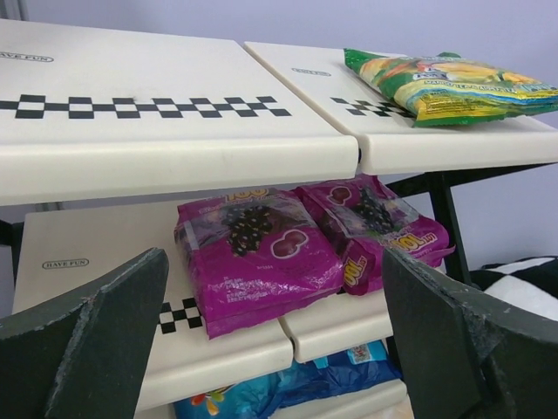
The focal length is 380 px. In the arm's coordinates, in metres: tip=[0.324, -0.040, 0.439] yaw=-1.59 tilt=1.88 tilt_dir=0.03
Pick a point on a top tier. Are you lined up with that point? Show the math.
Top tier: pixel (116, 114)
Spot straight below the gripper: (274, 258)
Error right in the image ≈ -0.092 m
Error up in the image ≈ 0.091 m
Image right, in the arm's axes = (cos(yaw), sin(yaw)) = (cos(-1.59), sin(-1.59)) = (-0.019, -1.000)
Image up, in the arm's axes = (-sin(yaw), cos(yaw)) = (1.000, -0.019)
Move = error right * image right + error up * image up = -0.092 * (-0.019, -1.000) + 0.091 * (1.000, -0.019) = (0.093, 0.090) m
New position = tip + move = (0.324, -0.040) + (0.093, 0.090) = (0.417, 0.050) m
Distance to move = sqrt(0.093^2 + 0.090^2) = 0.129 m
Lined up (within 0.02 m)? 0.129 >= 0.02, so no
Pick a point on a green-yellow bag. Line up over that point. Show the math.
Green-yellow bag: pixel (456, 85)
Spot straight below the gripper: (274, 258)
Error right in the image ≈ 0.131 m
Error up in the image ≈ 0.172 m
Image right, in the arm's axes = (cos(yaw), sin(yaw)) = (cos(-1.59), sin(-1.59)) = (-0.019, -1.000)
Image up, in the arm's axes = (-sin(yaw), cos(yaw)) = (1.000, -0.019)
Move = error right * image right + error up * image up = 0.131 * (-0.019, -1.000) + 0.172 * (1.000, -0.019) = (0.170, -0.134) m
New position = tip + move = (0.324, -0.040) + (0.170, -0.134) = (0.494, -0.174) m
Distance to move = sqrt(0.170^2 + (-0.134)^2) = 0.216 m
Already lined up (within 0.02 m)? 0.216 >= 0.02, so no
